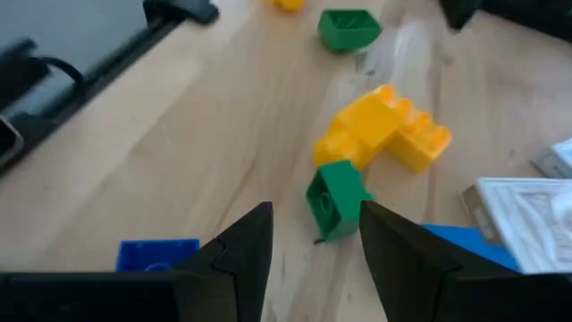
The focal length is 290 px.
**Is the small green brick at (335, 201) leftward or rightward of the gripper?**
Right.

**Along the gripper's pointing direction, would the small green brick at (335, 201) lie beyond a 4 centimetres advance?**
No.

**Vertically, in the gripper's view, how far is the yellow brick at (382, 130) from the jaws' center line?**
1.2 centimetres up.

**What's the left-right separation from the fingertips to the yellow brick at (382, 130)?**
4.6 centimetres to the right.

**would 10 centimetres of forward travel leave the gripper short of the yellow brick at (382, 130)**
No.

